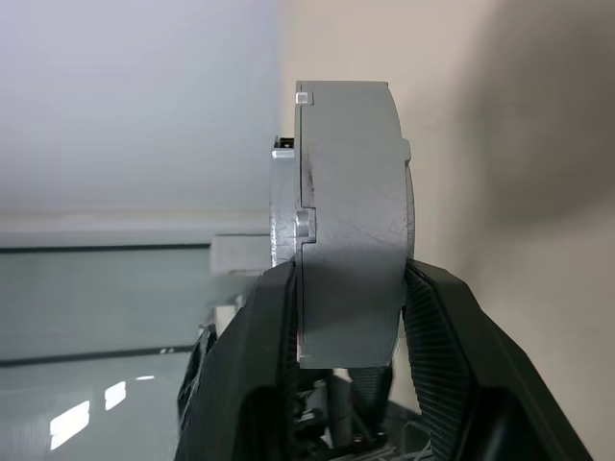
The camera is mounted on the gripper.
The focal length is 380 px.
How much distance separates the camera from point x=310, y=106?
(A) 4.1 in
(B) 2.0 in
(A) 4.1 in
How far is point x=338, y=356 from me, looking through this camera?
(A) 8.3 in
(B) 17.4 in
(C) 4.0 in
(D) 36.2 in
(C) 4.0 in
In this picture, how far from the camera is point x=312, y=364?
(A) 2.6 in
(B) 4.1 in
(B) 4.1 in
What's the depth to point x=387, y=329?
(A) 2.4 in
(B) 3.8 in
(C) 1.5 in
(B) 3.8 in
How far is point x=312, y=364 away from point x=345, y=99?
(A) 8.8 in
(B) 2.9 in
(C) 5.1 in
(B) 2.9 in
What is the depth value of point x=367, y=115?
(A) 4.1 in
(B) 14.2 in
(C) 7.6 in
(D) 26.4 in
(A) 4.1 in
